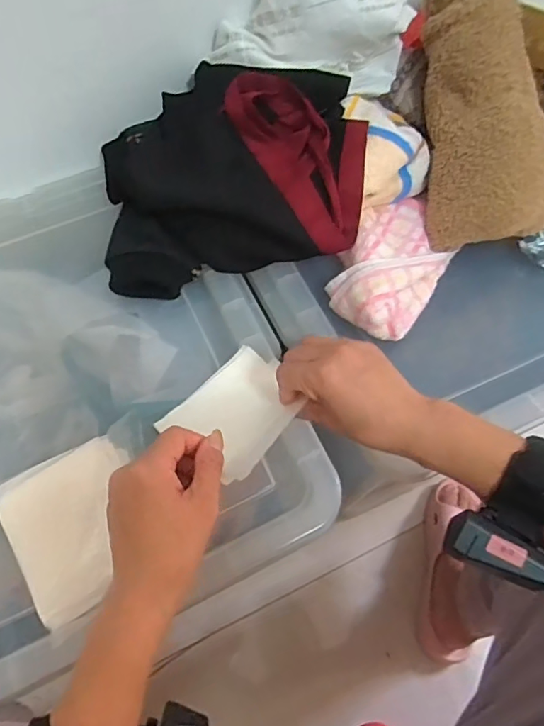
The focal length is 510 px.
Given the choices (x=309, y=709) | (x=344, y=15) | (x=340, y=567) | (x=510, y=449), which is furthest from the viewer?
(x=340, y=567)

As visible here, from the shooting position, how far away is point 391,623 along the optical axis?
751 mm

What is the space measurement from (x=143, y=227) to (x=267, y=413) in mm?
238

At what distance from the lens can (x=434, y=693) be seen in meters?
0.712

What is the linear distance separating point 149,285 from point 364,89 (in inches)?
12.45

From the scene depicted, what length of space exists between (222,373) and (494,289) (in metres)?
0.413

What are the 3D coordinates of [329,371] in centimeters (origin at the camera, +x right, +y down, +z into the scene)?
(4.2, 0.6, 38.1)

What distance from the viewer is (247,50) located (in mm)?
518

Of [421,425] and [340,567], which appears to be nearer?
[421,425]

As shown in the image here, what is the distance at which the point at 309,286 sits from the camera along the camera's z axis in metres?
0.549

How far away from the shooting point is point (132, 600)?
307 mm

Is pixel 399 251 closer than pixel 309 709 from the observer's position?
Yes

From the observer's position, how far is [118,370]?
1.686ft

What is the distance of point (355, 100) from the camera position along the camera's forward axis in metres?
0.533

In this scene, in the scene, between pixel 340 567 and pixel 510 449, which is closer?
pixel 510 449

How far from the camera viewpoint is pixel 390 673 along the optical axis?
72.4cm

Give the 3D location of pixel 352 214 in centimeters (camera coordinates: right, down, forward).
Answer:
(7.8, -14.5, 50.2)

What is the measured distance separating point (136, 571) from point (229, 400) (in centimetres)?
20.4

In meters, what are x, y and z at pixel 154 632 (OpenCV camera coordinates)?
(-0.070, 0.158, 0.303)

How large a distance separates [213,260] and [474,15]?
0.335 m

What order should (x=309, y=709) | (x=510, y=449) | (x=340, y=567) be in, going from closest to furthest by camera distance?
(x=510, y=449), (x=309, y=709), (x=340, y=567)

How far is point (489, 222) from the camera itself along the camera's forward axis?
19.50 inches

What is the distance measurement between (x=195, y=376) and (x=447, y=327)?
448 mm
